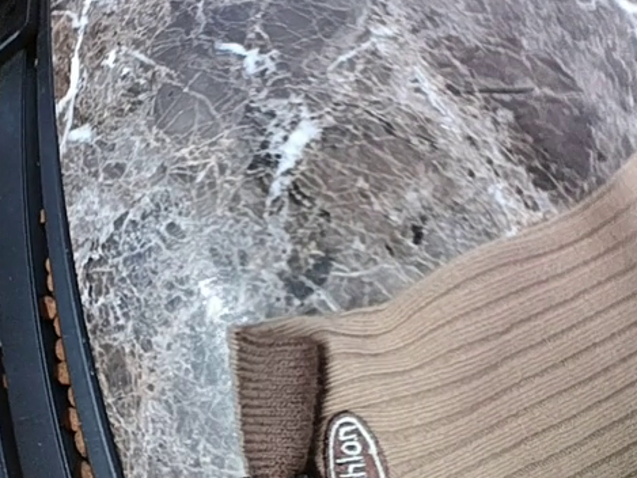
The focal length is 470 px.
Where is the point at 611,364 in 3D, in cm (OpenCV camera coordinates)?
(6.4, 2.6, 8.5)

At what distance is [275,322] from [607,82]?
0.120m

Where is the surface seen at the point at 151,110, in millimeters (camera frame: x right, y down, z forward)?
(-60, -47, 158)

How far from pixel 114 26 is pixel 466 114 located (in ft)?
0.549

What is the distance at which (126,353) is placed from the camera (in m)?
0.121

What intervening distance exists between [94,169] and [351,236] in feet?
0.326

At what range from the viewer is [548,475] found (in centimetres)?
7.9

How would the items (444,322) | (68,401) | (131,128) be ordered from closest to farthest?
(444,322), (68,401), (131,128)

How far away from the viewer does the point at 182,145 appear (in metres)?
0.146

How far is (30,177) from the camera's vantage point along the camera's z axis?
16.8cm

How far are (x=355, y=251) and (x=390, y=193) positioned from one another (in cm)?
1.8

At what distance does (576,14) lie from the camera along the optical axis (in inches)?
5.14

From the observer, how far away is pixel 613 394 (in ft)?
0.269

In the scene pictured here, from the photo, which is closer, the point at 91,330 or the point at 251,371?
the point at 251,371

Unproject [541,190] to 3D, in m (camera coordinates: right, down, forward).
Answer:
(0.057, -0.013, 0.111)

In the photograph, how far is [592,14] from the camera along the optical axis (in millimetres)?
129

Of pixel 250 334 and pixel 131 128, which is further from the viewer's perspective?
pixel 131 128

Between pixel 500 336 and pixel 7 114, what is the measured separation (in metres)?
0.231

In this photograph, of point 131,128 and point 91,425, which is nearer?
point 91,425

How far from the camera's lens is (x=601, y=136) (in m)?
0.112

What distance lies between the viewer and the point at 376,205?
12.0 centimetres

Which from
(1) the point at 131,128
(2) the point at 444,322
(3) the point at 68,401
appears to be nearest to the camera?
(2) the point at 444,322

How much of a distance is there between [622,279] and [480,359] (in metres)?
0.040
